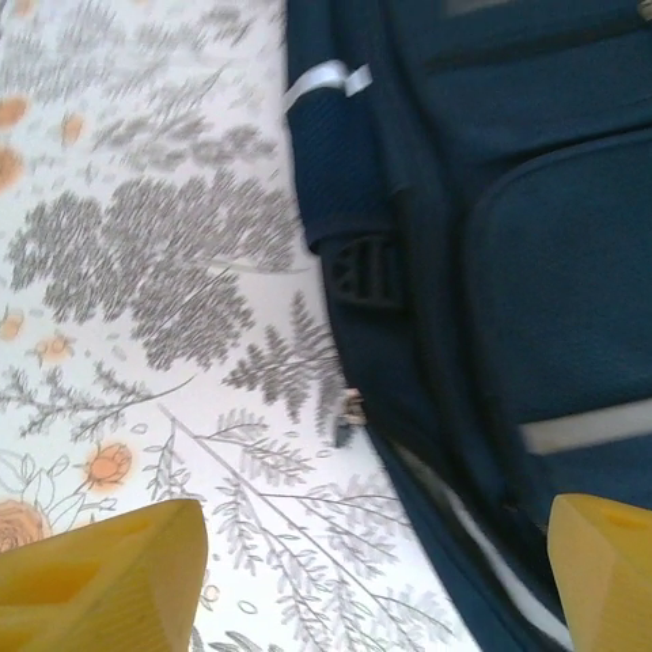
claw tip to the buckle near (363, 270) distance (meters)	0.132
